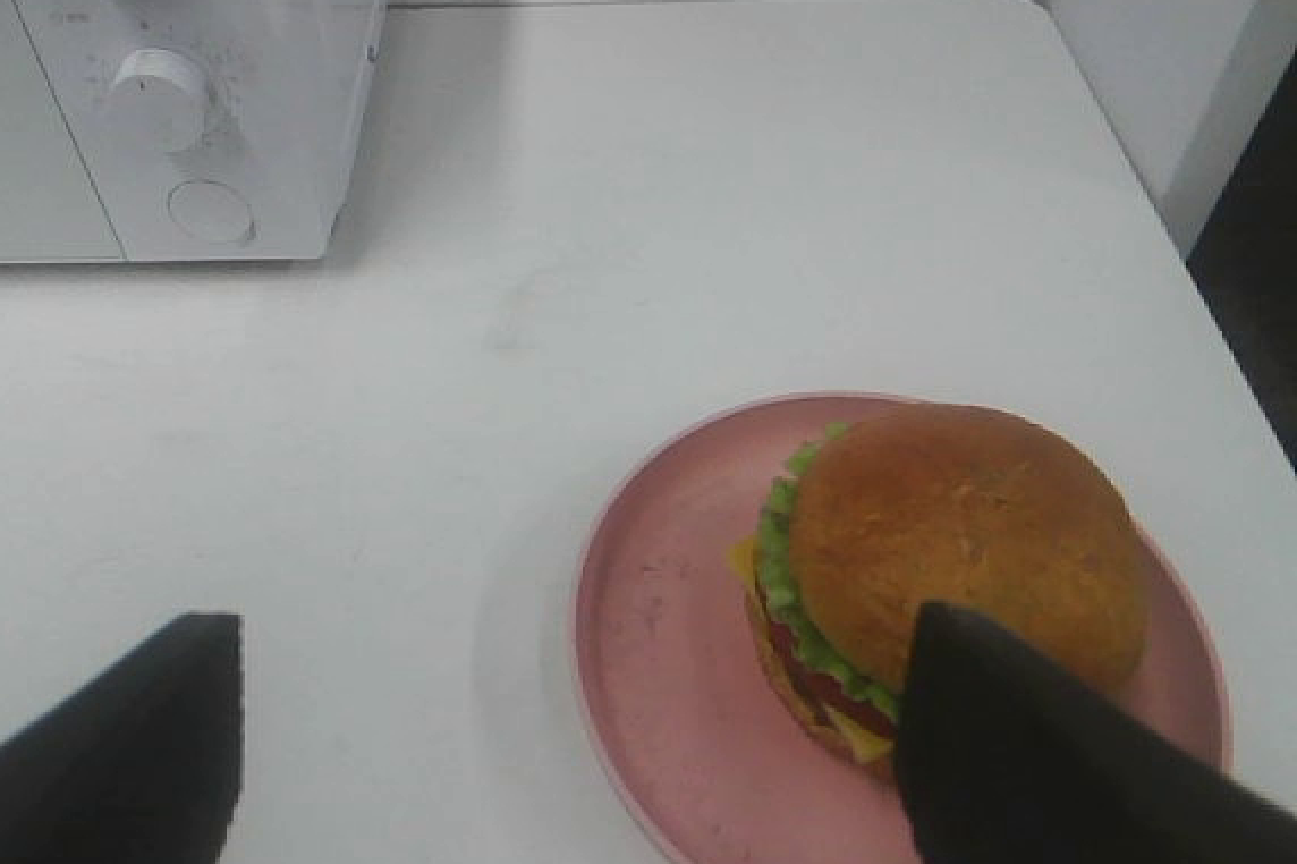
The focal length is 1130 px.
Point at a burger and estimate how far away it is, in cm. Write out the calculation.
Location: (960, 545)
Endpoints: (759, 642), (1125, 509)
Span in pixels = sqrt((1125 - 759)**2 + (642 - 509)**2) = 389 px
Real span ~ 11.5 cm
Depth = focal length * real span / span in pixels = 1130 * 11.5 / 389 = 33.4 cm
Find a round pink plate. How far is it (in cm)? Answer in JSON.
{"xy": [676, 647], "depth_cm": 40.2}
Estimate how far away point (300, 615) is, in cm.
41.8
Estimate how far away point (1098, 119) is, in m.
0.600
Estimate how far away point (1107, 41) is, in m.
0.605
